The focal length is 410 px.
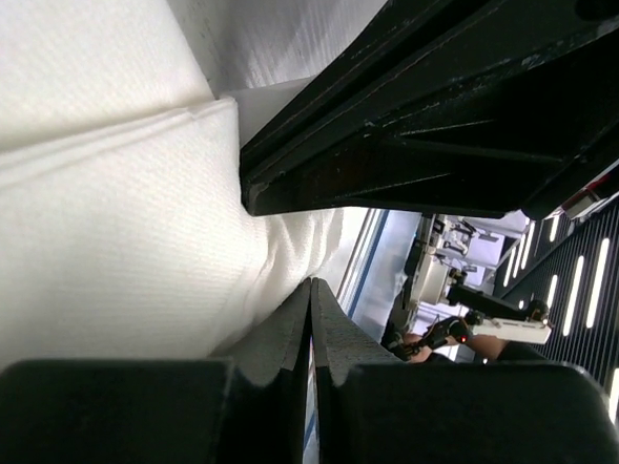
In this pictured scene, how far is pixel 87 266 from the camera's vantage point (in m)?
0.069

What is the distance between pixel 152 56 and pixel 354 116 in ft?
0.141

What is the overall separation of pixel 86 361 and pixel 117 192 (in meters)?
0.043

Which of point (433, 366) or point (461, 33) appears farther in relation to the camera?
point (461, 33)

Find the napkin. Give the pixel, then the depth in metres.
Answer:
[110,225], 0.071 metres

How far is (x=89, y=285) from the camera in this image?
71 millimetres

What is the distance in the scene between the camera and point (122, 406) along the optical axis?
3.1 cm

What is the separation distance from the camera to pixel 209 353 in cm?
11.1

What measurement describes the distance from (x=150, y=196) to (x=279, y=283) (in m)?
0.067

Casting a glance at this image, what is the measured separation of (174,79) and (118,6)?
0.017m

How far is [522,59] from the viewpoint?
8.0 cm

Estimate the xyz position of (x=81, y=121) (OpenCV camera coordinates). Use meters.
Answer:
(-0.036, -0.017, 0.064)

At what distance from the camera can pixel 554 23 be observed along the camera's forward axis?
0.076 metres

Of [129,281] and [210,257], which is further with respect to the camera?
[210,257]

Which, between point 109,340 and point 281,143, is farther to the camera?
point 281,143

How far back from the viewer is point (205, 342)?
0.108 m

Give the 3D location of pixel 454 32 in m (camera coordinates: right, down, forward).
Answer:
(0.029, -0.041, 0.086)

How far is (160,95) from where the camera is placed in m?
0.079
